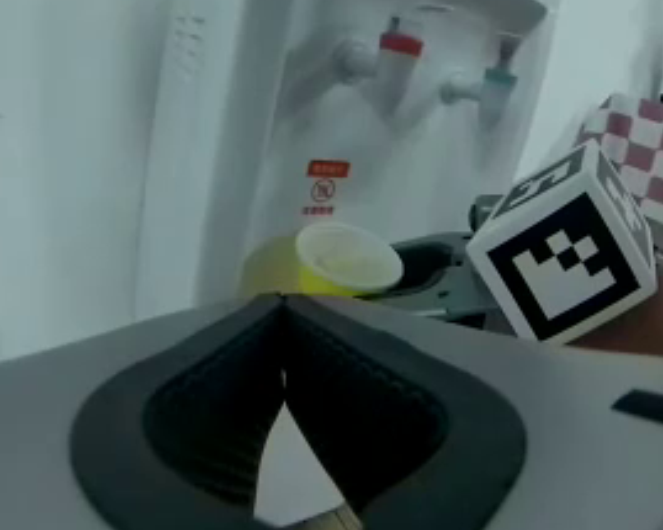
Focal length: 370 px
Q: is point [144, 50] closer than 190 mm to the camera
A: Nope
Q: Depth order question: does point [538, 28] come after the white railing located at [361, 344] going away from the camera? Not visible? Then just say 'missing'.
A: missing
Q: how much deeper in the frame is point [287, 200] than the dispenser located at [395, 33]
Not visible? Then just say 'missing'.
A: My estimate is 78 mm.
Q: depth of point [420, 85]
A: 242 mm.
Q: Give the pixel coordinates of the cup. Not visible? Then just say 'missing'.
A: [324, 267]
